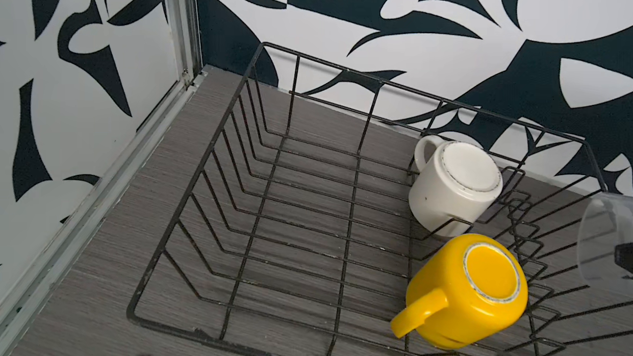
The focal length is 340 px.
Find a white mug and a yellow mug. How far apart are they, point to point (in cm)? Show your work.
White mug: pixel (458, 184), depth ≈ 36.6 cm
Yellow mug: pixel (468, 290), depth ≈ 27.8 cm
Difference across the image ≈ 8.5 cm
Depth difference = 36.6 − 27.8 = 8.8 cm
Total distance = √(difference across the image² + depth difference²) = √(8.5² + 8.8²) = 12.2 cm
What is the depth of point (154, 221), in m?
0.386
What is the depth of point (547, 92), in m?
0.508
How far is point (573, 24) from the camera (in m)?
0.439
